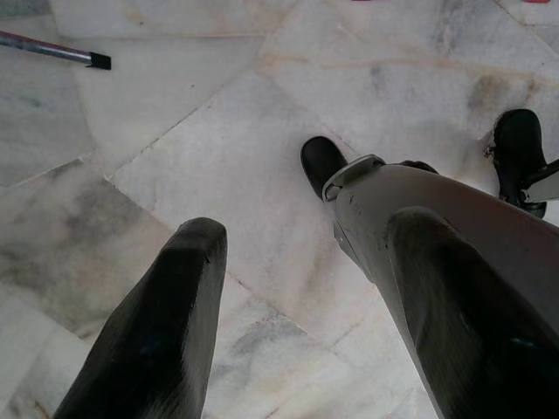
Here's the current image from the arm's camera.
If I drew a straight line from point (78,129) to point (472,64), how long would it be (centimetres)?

68.9

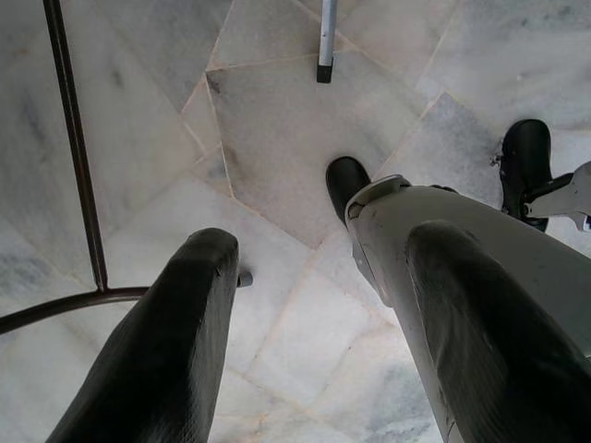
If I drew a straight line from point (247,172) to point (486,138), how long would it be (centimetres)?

39.3

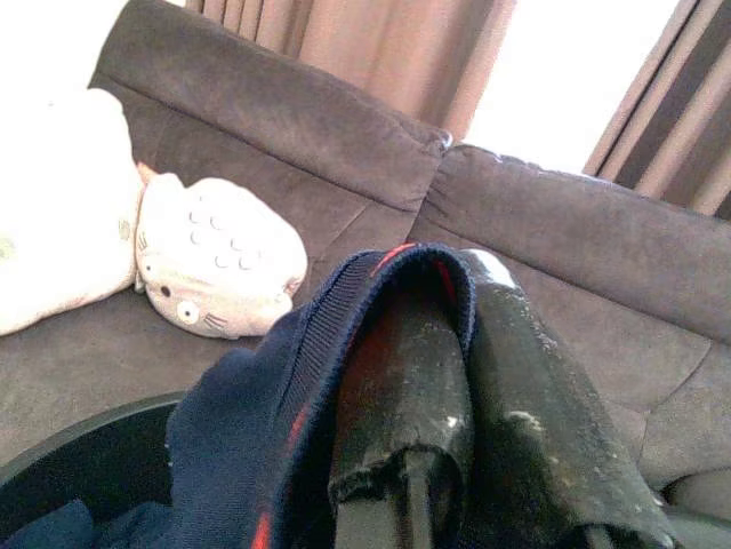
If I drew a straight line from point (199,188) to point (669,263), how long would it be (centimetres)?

89.5

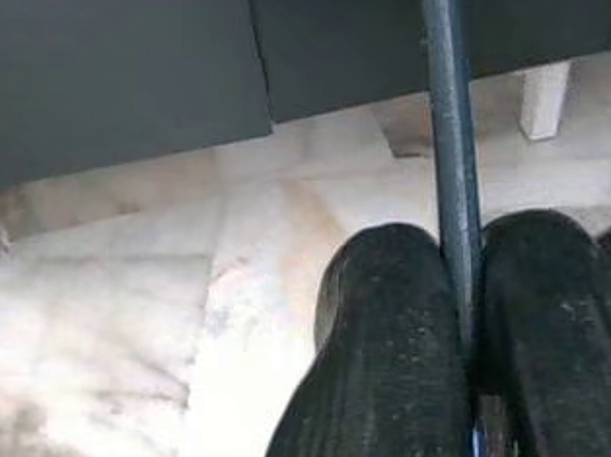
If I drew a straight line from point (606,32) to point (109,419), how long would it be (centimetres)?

67.7

